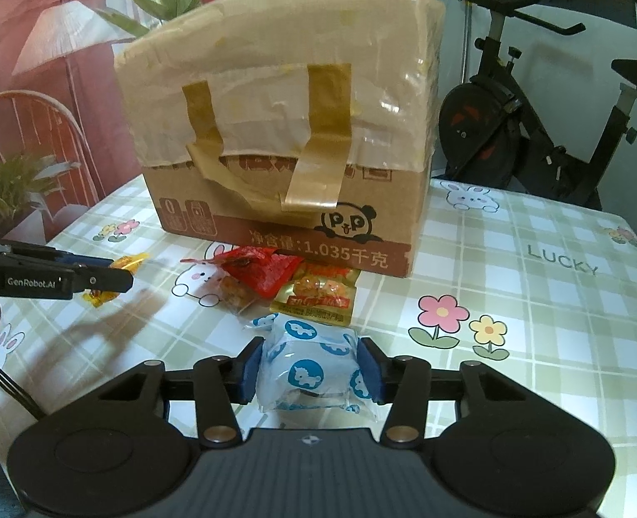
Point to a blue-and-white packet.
x=311, y=370
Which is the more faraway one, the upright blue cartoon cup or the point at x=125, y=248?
Can't see any upright blue cartoon cup.
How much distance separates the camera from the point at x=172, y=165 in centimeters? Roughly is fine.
27cm.
